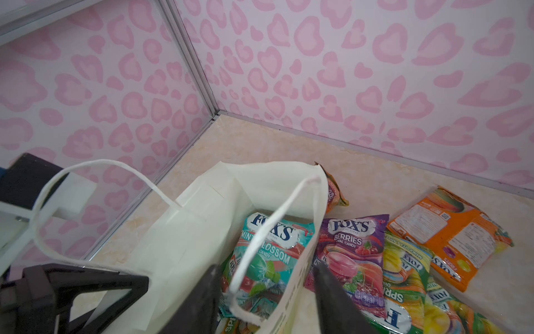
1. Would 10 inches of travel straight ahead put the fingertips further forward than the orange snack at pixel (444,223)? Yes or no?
Yes.
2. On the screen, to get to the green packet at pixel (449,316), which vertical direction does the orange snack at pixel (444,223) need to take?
Down.
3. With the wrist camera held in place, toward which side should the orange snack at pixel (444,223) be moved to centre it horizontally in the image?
Left.
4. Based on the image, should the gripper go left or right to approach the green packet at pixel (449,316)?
Right.
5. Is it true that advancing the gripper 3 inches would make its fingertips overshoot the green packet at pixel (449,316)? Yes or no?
No.
